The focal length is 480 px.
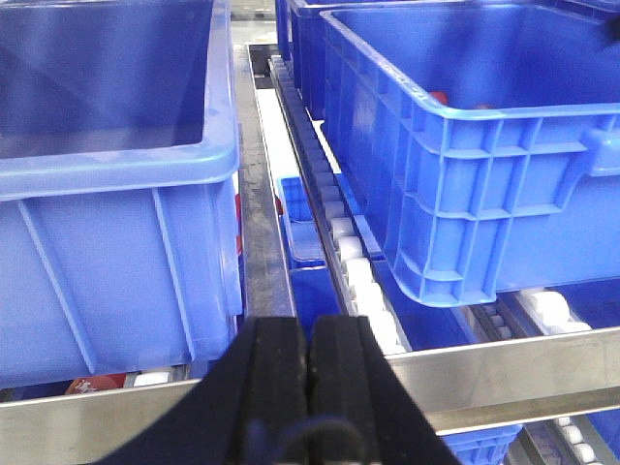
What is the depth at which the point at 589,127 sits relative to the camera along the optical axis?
1.013ft

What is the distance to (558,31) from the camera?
61.8cm

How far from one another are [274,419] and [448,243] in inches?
11.69

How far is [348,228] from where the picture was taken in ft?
1.61

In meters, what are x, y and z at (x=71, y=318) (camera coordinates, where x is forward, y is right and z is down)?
(0.285, -0.134, 0.063)

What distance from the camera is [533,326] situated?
39.3 cm

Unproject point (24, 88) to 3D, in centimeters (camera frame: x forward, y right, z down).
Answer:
(62.7, -35.5, -16.0)

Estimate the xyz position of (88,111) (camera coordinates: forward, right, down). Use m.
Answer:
(0.654, -0.284, -0.135)

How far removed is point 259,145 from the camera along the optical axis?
1.962 ft

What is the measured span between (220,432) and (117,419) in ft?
0.91

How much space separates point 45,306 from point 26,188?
0.09 meters

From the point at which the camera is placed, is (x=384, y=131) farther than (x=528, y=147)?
Yes

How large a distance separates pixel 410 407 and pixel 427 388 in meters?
0.28

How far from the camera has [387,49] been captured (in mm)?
662

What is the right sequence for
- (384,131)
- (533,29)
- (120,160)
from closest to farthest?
(120,160) < (384,131) < (533,29)

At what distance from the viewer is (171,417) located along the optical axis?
74mm

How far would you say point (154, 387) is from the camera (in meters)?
0.30

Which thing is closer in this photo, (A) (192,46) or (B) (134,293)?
(B) (134,293)

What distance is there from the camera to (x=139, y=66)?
63.3 centimetres

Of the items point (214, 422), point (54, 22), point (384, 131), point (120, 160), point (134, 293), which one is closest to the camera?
point (214, 422)

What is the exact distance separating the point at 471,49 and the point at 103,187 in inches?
23.84

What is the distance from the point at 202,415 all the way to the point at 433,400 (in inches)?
12.07

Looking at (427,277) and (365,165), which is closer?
(427,277)
